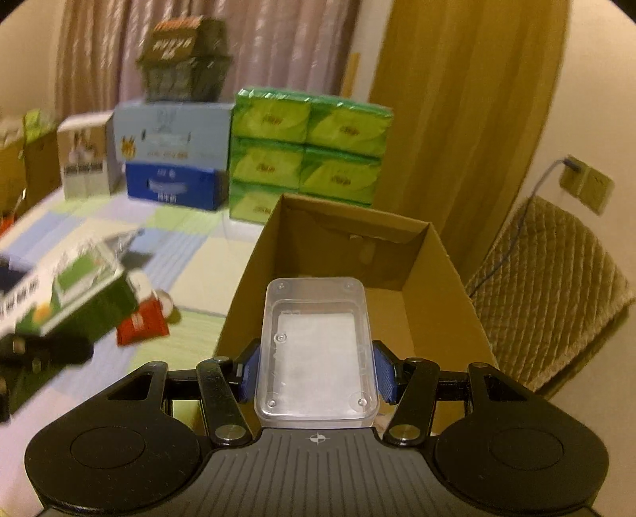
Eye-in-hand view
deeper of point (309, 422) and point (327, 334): Point (327, 334)
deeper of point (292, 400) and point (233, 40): Point (233, 40)
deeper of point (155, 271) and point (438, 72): Point (438, 72)
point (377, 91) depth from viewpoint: 57 cm
